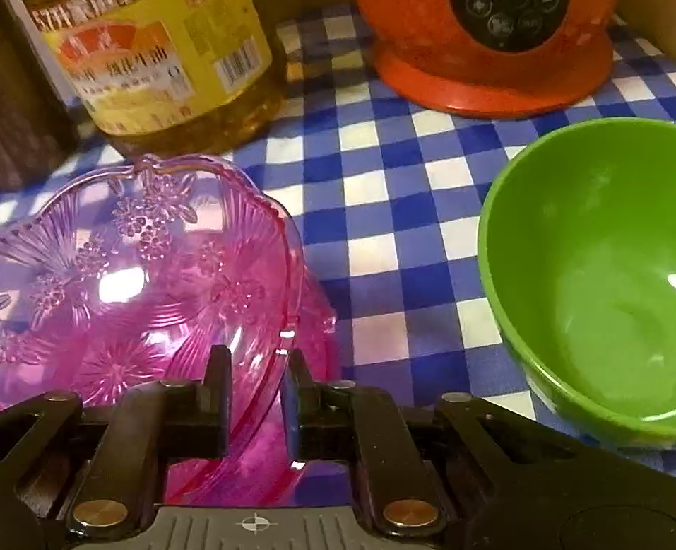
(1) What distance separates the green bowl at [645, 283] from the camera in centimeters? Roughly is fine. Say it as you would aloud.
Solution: Twenty-three centimetres
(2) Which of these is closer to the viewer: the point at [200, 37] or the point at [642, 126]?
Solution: The point at [642, 126]
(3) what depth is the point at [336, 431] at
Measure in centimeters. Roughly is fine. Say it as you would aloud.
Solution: Nine centimetres
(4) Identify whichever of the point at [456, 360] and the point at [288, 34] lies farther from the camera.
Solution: The point at [288, 34]
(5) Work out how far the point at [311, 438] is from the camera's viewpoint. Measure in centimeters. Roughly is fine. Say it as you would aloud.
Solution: Nine centimetres
